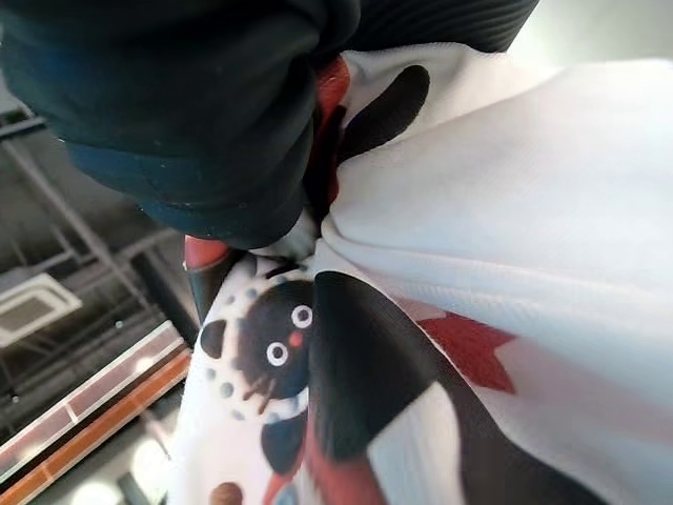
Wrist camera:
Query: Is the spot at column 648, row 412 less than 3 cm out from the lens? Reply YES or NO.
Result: NO
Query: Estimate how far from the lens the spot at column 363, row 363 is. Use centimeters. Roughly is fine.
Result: ~7 cm
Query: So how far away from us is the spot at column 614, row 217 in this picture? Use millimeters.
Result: ~80 mm
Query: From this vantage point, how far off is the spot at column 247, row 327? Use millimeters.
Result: ~95 mm
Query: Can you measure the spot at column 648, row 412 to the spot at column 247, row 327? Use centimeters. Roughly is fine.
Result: ~9 cm
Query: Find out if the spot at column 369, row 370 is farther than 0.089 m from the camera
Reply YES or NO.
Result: NO
